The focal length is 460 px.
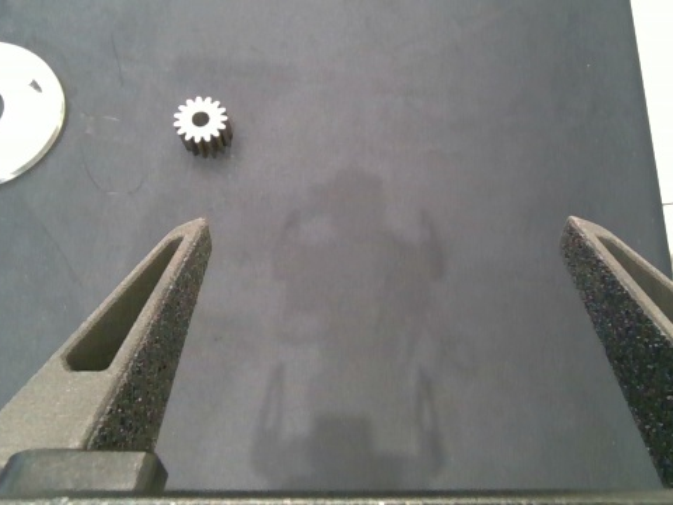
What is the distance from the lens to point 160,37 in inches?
16.51

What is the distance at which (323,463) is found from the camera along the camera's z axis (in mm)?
322

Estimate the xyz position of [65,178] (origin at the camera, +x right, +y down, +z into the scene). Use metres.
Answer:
(-0.223, -0.060, 0.375)

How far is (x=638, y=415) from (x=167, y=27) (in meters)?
0.47

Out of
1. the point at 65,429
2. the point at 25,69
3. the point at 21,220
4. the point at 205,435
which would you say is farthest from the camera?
the point at 25,69

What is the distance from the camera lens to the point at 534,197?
0.39 m

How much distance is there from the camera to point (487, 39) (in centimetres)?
43.3

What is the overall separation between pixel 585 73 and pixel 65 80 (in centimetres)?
47.8

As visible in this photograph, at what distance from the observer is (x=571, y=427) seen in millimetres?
335

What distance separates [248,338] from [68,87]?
0.28m

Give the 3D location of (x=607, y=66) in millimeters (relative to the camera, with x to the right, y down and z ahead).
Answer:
(261, -179, 431)

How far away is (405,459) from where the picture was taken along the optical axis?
324 millimetres

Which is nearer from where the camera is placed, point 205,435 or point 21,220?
point 205,435

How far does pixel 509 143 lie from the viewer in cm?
40.2

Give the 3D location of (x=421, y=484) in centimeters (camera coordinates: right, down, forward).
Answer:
(6.0, 16.5, 32.0)

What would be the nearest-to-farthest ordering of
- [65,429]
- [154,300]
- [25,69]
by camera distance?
[65,429], [154,300], [25,69]

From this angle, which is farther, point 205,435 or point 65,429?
point 205,435

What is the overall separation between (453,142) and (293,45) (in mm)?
173

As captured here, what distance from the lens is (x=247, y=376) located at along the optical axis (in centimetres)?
33.7

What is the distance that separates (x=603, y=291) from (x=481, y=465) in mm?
269

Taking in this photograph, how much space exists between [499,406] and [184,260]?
0.30 metres

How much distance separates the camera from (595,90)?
1.385 ft

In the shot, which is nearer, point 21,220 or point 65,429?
point 65,429
